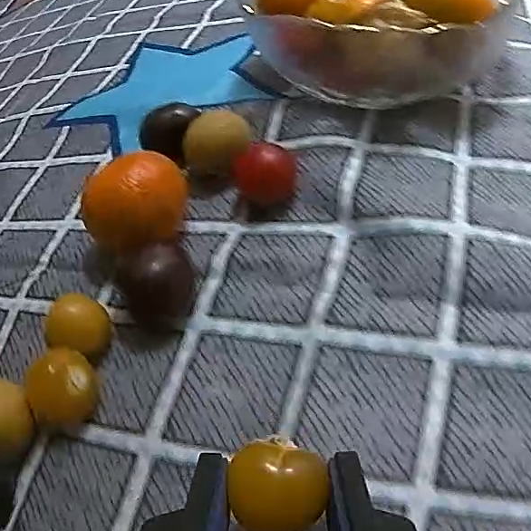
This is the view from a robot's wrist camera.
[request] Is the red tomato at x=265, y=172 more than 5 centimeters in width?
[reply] No
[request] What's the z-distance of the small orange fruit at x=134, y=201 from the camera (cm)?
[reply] 17.9
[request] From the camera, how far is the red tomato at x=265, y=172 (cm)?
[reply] 18.9
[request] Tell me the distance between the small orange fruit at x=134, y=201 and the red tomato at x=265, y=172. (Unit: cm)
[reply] 4.6
